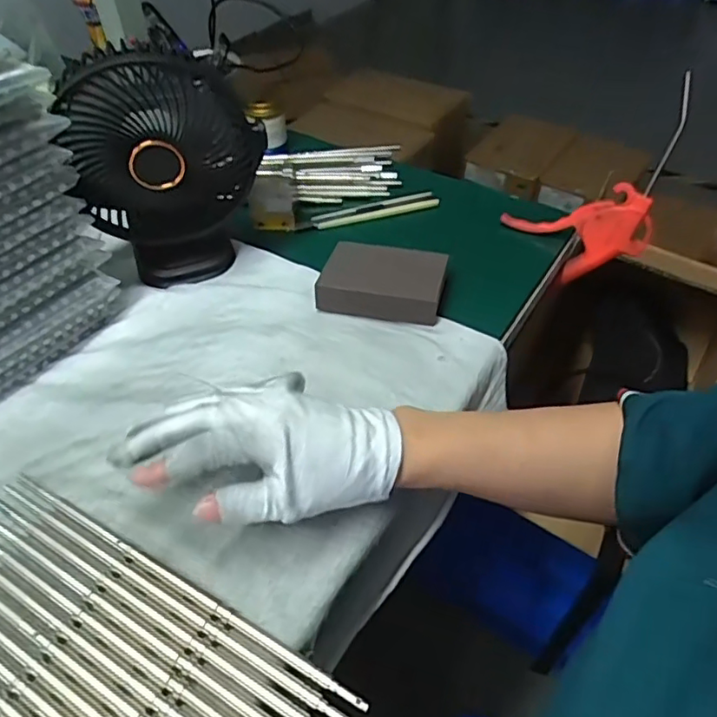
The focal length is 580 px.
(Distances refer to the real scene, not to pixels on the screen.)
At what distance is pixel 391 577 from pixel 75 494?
0.214m

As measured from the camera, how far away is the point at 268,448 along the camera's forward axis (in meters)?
0.307

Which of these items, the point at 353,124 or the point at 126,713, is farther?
the point at 353,124

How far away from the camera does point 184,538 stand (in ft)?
1.141

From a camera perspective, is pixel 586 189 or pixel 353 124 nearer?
pixel 586 189

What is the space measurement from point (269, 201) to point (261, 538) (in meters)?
0.339

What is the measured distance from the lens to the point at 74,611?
1.045 ft

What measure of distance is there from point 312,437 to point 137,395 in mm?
183

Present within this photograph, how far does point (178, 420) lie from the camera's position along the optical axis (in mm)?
323

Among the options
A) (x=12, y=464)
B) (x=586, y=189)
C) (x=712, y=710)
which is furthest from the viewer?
(x=586, y=189)

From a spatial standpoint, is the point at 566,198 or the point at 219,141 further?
the point at 566,198

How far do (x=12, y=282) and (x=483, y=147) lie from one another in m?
1.089

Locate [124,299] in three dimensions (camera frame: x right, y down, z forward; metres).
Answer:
(-0.202, -0.051, 0.501)

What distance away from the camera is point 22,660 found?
303mm

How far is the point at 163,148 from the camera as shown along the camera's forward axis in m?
0.430

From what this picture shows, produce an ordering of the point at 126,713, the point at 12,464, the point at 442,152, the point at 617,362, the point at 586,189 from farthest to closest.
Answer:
the point at 442,152 → the point at 586,189 → the point at 617,362 → the point at 12,464 → the point at 126,713

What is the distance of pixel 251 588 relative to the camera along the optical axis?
0.326 m

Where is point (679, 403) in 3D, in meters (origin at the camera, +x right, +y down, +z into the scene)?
(0.190, 0.026, 0.343)

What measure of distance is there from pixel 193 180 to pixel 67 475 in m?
0.245

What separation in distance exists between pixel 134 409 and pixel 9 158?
0.590 feet

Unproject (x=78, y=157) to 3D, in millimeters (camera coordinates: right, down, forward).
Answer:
(-210, -151, 436)

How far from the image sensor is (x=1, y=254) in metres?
0.385

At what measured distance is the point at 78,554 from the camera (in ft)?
1.129
